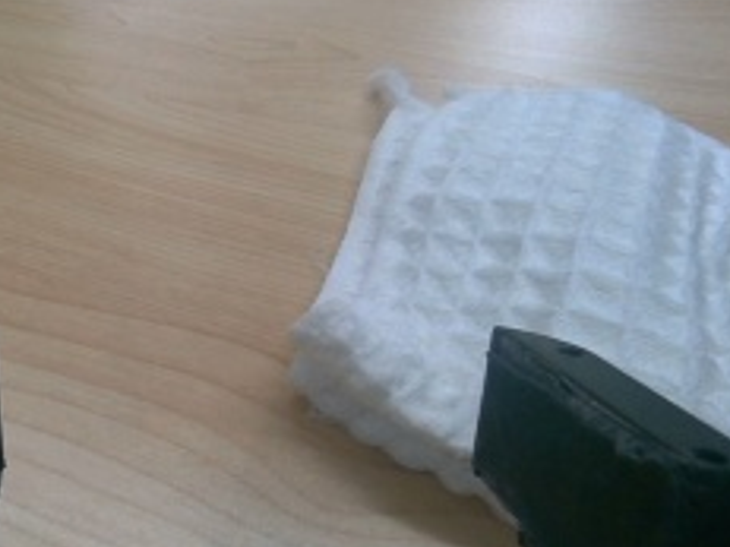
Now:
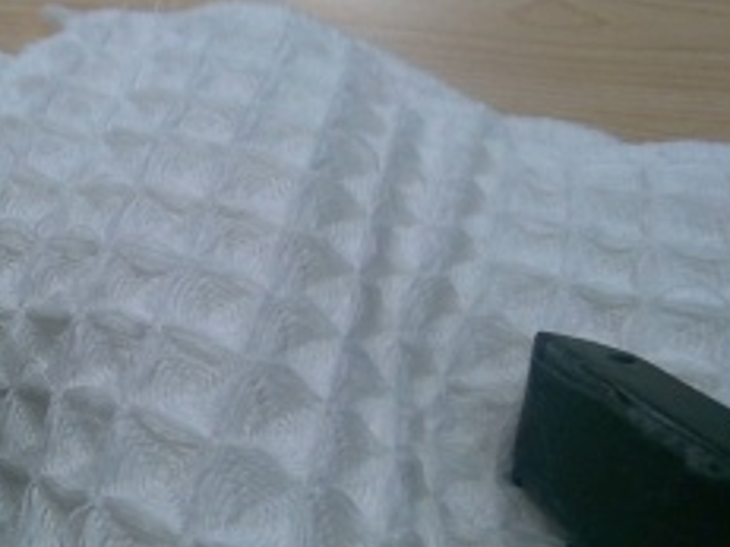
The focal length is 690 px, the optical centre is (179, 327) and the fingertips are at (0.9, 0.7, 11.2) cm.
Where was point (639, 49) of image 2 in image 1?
out of view
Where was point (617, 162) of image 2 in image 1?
out of view
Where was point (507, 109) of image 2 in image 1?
out of view
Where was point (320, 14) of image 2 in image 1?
[641, 99]
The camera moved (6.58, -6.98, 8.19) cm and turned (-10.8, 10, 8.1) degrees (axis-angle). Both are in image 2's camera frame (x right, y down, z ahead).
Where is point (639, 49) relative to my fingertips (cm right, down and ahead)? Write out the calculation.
In image 1: out of view, so can't triangulate
Depth ~ 15.2 cm
Right of the camera ~ 10.3 cm
Down from the camera ~ -6.2 cm
Offset = (right, down, depth) - fingertips = (10.3, -6.2, 15.2) - (0.9, 0.7, 11.2) = (9.4, -6.9, 4.0) cm
Between the fingers? no
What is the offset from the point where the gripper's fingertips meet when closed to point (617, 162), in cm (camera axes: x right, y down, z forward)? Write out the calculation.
In image 1: out of view, so can't triangulate
Depth ~ 12.3 cm
Right of the camera = (x - centre x) * depth / focal length = (617 - 179) * 12.3 / 690 = 7.8 cm
Down from the camera = (y - centre y) * depth / focal length = (162 - 327) * 12.3 / 690 = -2.9 cm
Offset = (right, down, depth) - fingertips = (7.8, -2.9, 12.3) - (0.9, 0.7, 11.2) = (6.9, -3.6, 1.1) cm
Between the fingers? no
